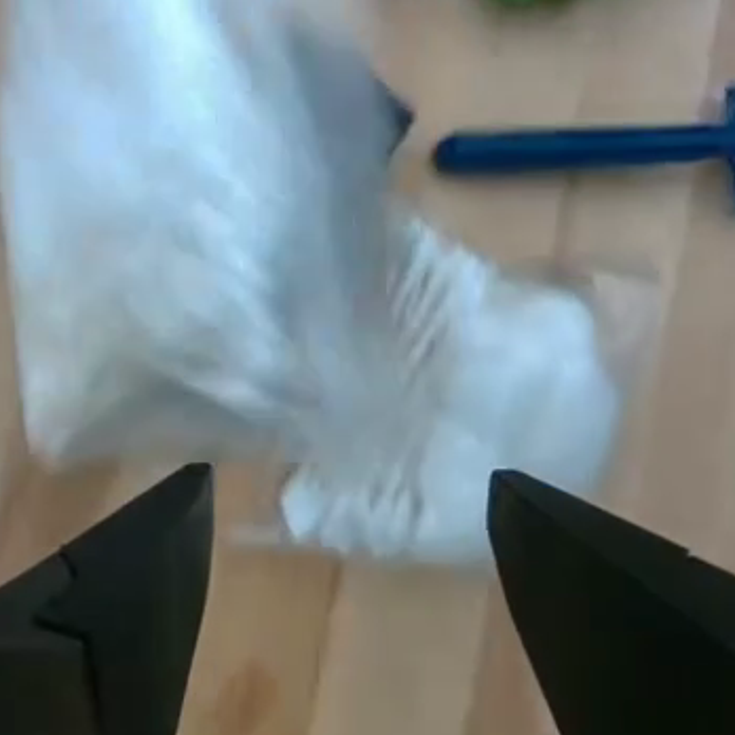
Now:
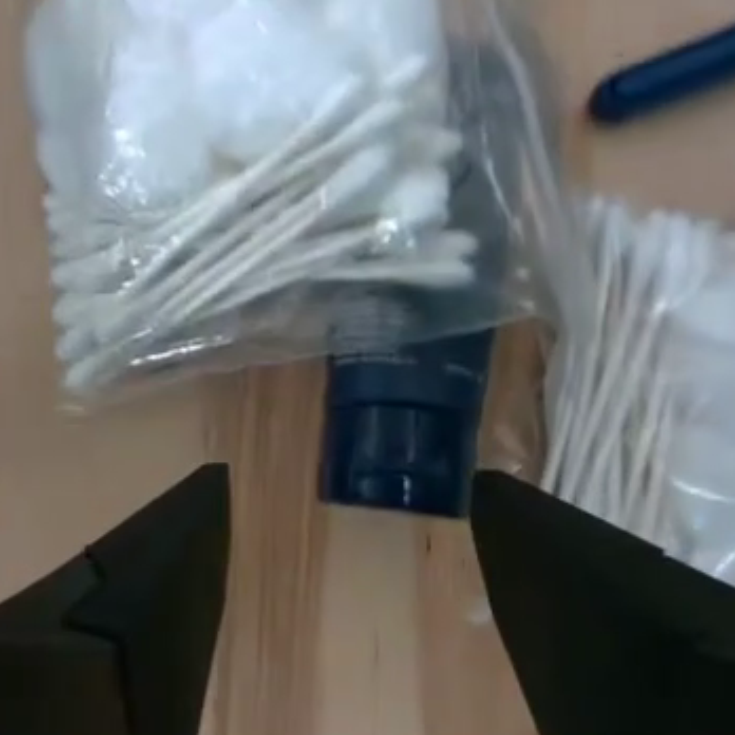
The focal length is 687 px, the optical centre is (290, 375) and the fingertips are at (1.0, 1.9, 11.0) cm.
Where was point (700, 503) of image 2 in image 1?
[436, 469]
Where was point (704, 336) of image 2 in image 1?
[468, 344]
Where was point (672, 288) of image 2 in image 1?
[454, 301]
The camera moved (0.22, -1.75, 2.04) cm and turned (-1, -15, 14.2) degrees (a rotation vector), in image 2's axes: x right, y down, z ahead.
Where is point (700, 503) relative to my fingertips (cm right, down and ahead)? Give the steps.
Match in image 1: (436, 469)
Lens distortion: small
Corrected for the turn = (436, 469) rotated by (1, 15, -14.2) degrees = (658, 400)
Parallax in y = 400 - 503 = -103 px
Pixels from centre = 400 - 375 = 25 px
Depth = (focal length * move down - pixels from centre * move ahead) / parallax = (687 * (-1.75) - 25 * 2.04) / (-103) = (-1202.25 - 51) / (-103) = -1253.25 / (-103) = 12.2 cm
Right of the camera = (x - centre x) * depth / focal length = (700 - 290) * 12.2 / 687 = 7.3 cm
Down from the camera = (y - centre y) * depth / focal length = (503 - 375) * 12.2 / 687 = 2.3 cm
Offset = (right, down, depth) - fingertips = (7.3, 2.3, 12.2) - (1.0, 1.9, 11.0) = (6.3, 0.4, 1.2) cm
Between the fingers? no
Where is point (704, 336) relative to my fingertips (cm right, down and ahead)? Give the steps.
Match in image 1: (468, 344)
Lens distortion: small
Corrected for the turn = (468, 344) rotated by (1, 15, -14.2) degrees = (661, 257)
Parallax in y = 257 - 336 = -79 px
Pixels from centre = 257 - 375 = -118 px
Depth = (focal length * move down - pixels from centre * move ahead) / parallax = (687 * (-1.75) - (-118) * 2.04) / (-79) = (-1202.25 - (-240.72)) / (-79) = -961.53 / (-79) = 12.2 cm
Right of the camera = (x - centre x) * depth / focal length = (704 - 290) * 12.2 / 687 = 7.4 cm
Down from the camera = (y - centre y) * depth / focal length = (336 - 375) * 12.2 / 687 = -0.7 cm
Offset = (right, down, depth) - fingertips = (7.4, -0.7, 12.2) - (1.0, 1.9, 11.0) = (6.4, -2.6, 1.2) cm
Between the fingers? no
